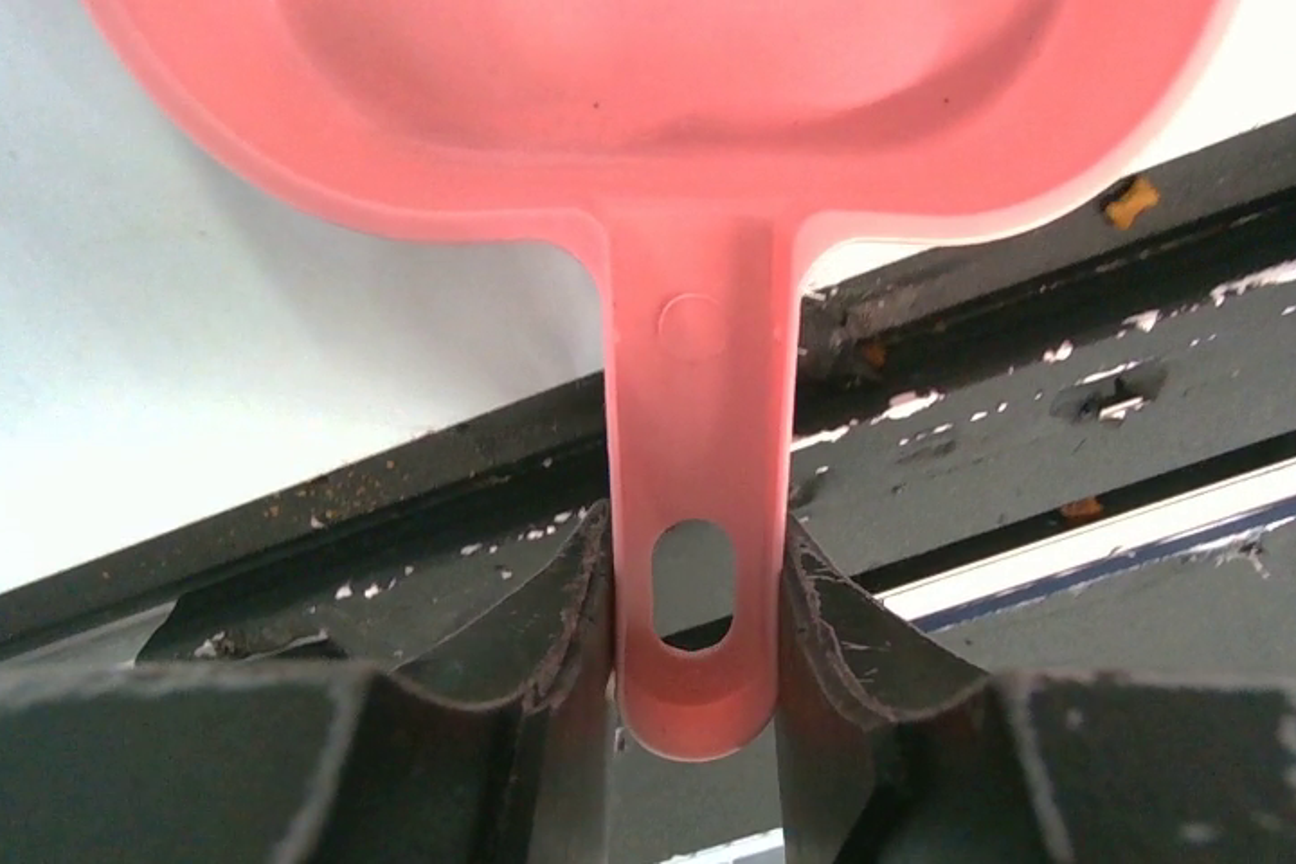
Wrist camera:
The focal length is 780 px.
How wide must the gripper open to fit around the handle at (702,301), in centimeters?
about 2.5 cm
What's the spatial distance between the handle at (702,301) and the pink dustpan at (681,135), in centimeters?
about 3.7 cm
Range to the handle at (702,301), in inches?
about 4.0 in
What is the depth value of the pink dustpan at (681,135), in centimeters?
about 12.3 cm
